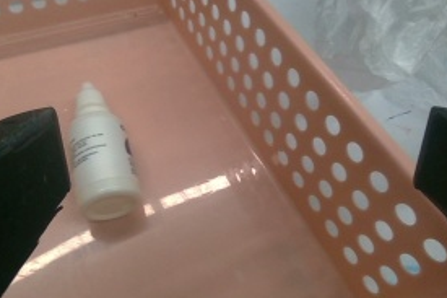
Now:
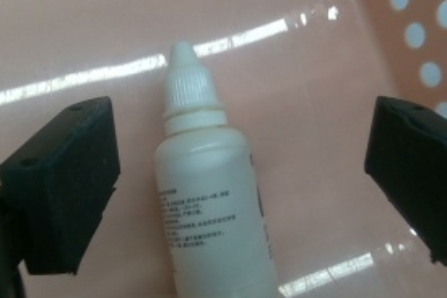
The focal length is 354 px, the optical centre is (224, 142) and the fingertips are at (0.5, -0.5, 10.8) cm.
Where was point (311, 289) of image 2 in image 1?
[168, 206]
